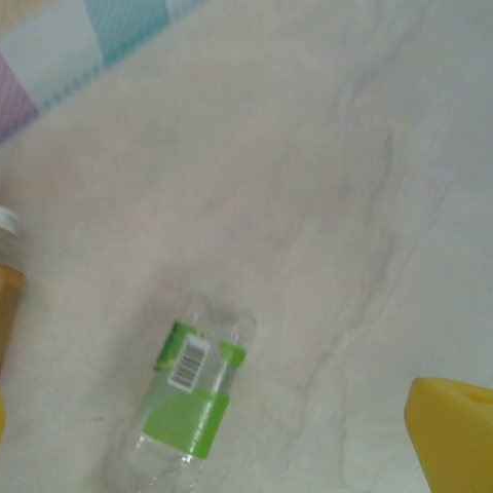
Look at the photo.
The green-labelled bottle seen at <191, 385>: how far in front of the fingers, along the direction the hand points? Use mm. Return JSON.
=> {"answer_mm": 123}
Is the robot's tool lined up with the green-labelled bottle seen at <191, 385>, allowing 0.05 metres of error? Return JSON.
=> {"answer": false}
